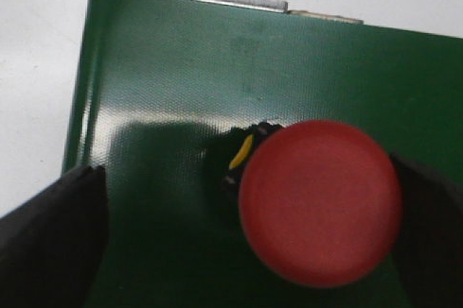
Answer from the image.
How wide does the round red-capped push button at pixel <320, 202> measure?

38 millimetres

As seen in the photo, which lies farther from the camera: the green conveyor belt at pixel <415, 91> or the round red-capped push button at pixel <320, 202>?

the green conveyor belt

